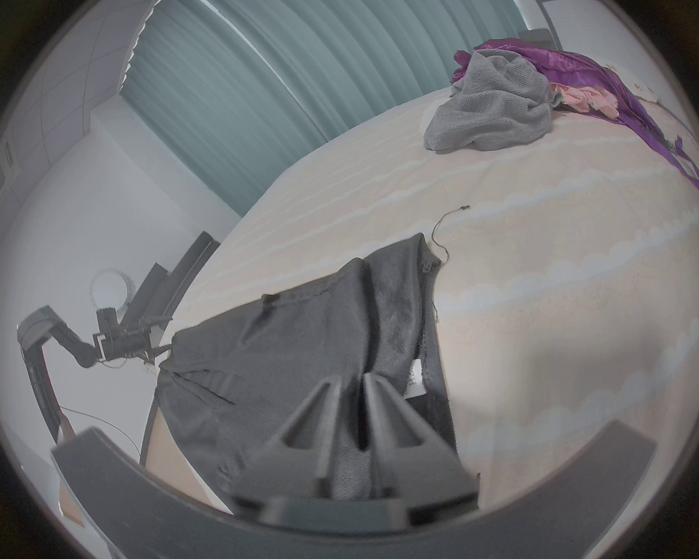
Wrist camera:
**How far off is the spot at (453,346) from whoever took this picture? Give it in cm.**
approx. 9.6 centimetres

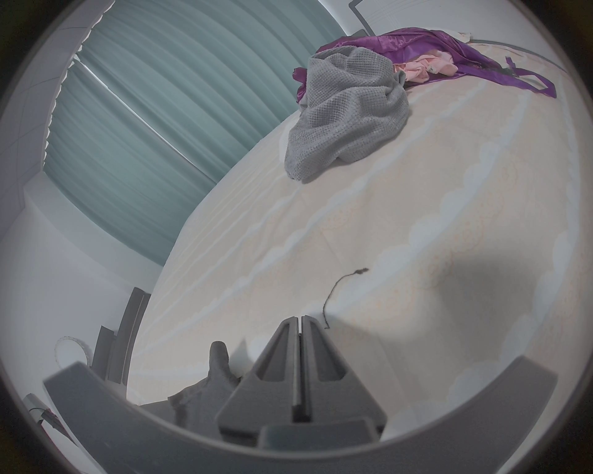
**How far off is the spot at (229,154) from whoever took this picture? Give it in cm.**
approx. 113.8 centimetres

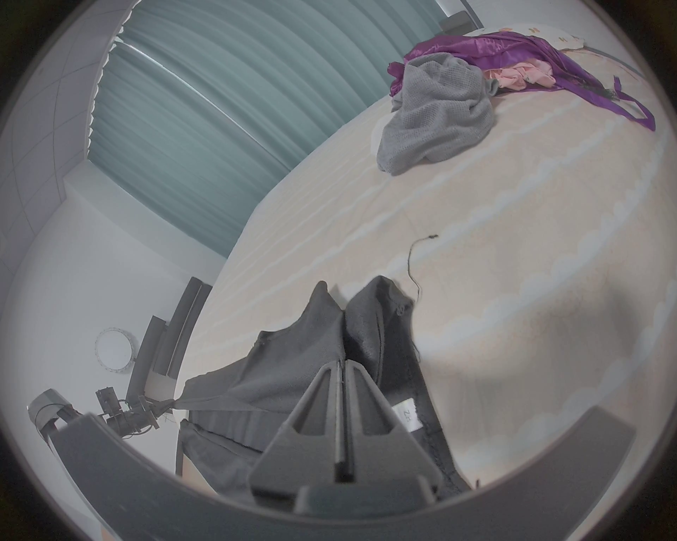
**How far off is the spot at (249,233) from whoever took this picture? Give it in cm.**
approx. 86.5 centimetres

